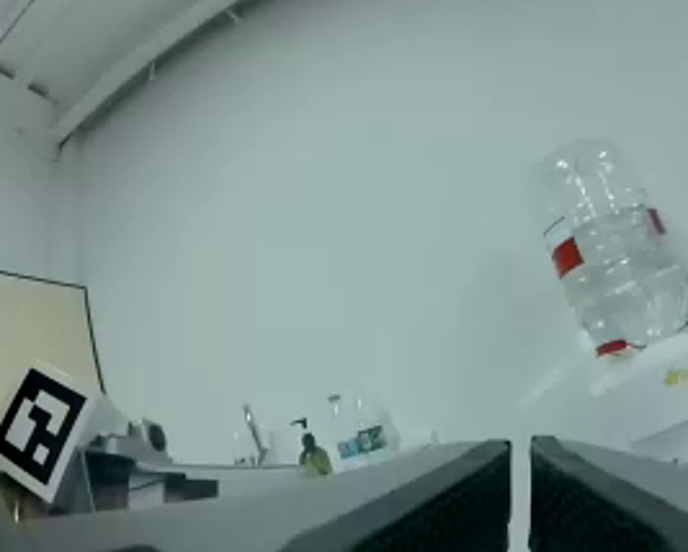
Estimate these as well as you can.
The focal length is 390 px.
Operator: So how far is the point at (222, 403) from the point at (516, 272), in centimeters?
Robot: approximately 111.3 cm
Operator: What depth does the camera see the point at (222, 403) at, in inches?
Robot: approximately 57.3 in
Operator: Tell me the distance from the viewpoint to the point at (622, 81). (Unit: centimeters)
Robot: approximately 83.8 cm
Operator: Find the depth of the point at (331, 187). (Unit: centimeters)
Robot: approximately 133.5 cm
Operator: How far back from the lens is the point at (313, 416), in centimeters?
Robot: approximately 122.9 cm
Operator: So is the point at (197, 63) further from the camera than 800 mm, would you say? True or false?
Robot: true
